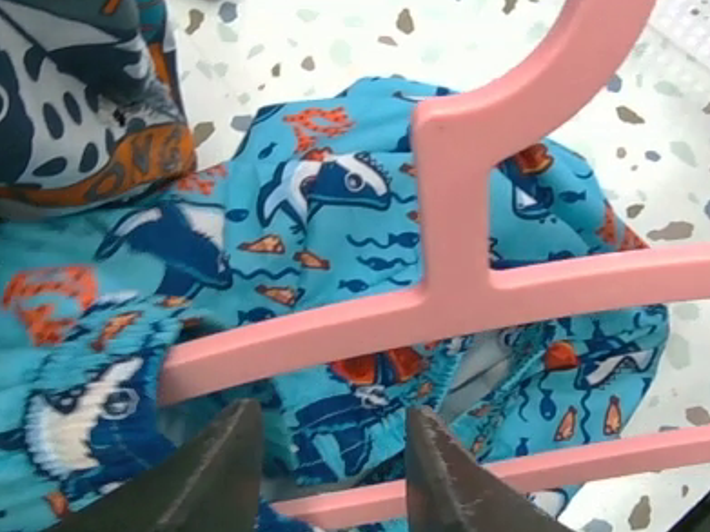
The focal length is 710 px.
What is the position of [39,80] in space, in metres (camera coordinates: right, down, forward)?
(-0.100, -0.058, 0.227)

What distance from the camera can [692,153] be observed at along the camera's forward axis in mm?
451

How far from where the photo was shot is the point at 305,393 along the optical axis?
1.077ft

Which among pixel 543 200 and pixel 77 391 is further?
pixel 543 200

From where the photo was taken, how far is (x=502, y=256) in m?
0.395

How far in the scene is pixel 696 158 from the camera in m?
0.450

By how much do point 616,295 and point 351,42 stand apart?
32.3 centimetres

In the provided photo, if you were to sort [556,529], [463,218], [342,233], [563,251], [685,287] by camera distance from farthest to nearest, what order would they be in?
1. [563,251]
2. [342,233]
3. [685,287]
4. [463,218]
5. [556,529]

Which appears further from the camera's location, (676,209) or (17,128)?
(676,209)

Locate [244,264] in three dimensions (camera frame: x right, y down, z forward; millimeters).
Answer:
(-53, -1, 343)

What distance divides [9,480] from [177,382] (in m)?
0.052

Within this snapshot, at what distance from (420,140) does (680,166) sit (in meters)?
0.359

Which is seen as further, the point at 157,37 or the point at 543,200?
the point at 543,200

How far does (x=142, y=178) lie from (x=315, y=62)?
18.3 centimetres

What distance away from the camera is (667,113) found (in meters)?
0.460

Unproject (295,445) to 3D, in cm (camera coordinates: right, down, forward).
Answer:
(-2.5, 7.6, 29.6)

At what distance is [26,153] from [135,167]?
0.076 metres

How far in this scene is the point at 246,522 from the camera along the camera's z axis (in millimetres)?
124

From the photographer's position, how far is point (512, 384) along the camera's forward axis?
1.241 ft

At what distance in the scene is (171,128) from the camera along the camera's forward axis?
314 mm

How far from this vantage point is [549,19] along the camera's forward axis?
479 mm

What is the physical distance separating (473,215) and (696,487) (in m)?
0.302

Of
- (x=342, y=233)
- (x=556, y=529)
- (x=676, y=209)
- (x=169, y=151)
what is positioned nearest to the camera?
(x=556, y=529)
